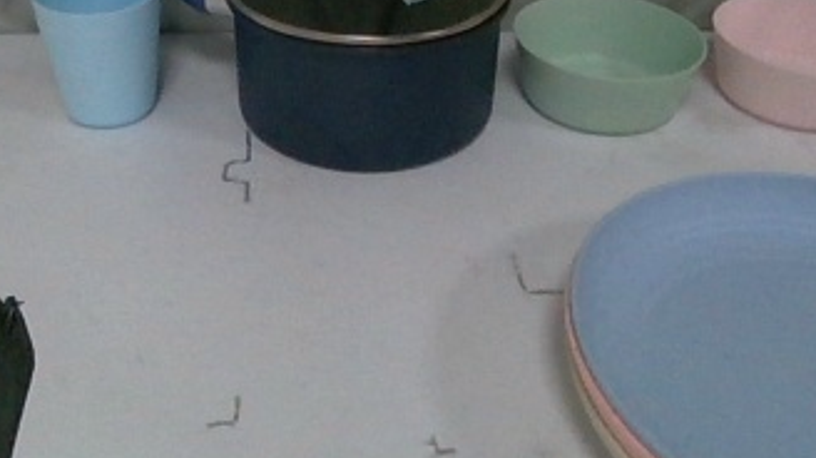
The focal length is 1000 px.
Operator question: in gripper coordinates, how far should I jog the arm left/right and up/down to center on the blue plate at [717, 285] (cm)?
17.8 cm to the right, 24.1 cm down
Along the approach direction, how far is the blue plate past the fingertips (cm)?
28.4 cm
